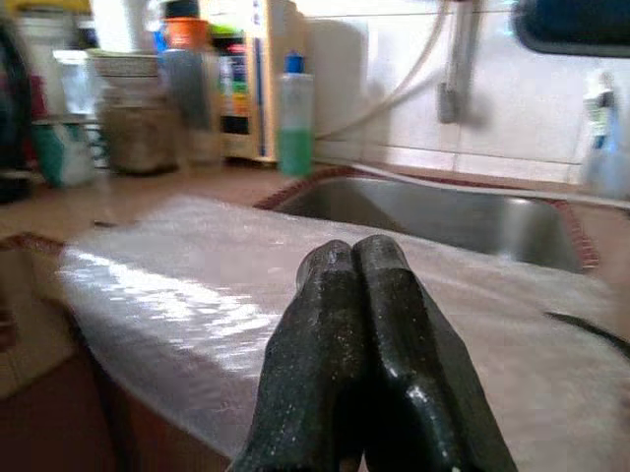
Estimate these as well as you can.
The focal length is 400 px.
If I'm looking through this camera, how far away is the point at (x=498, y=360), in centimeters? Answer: It's about 25.5 cm away.
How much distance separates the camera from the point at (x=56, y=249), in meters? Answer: 0.428 m from the camera.
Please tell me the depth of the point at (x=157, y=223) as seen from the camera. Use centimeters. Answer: It's roughly 45.0 cm from the lens.
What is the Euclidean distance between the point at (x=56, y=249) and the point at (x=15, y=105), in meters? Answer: My estimate is 0.215 m.
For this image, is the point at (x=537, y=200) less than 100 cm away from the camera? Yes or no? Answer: Yes
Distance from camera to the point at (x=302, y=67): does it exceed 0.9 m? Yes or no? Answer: No
